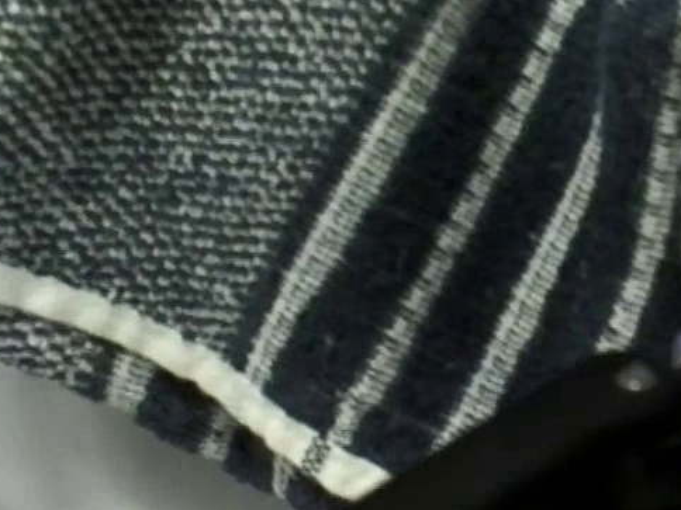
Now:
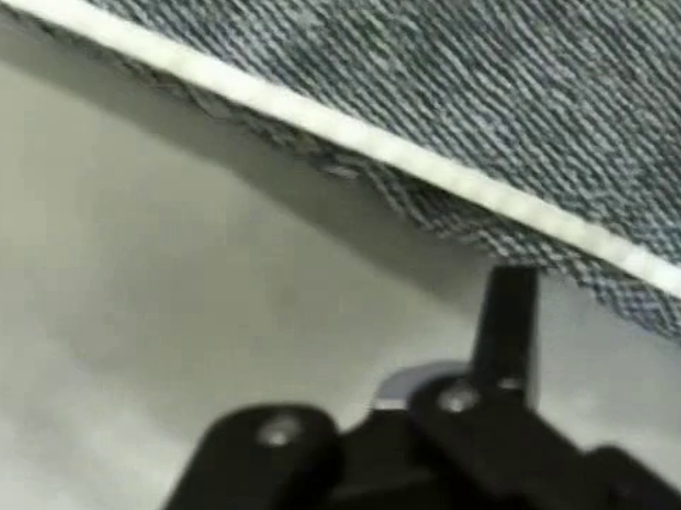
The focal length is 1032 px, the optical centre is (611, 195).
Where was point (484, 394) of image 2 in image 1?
on the gripper
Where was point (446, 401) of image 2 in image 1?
on the gripper
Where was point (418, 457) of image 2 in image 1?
on the gripper
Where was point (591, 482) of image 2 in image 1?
on the gripper
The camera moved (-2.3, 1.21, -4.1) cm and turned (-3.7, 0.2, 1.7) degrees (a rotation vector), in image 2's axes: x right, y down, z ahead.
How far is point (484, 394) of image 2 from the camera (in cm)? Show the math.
Same point in image 1: it moves with the camera, so can't triangulate
Depth ~ 11.9 cm
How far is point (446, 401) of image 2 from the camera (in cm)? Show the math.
Same point in image 1: it moves with the camera, so can't triangulate
Depth ~ 11.7 cm
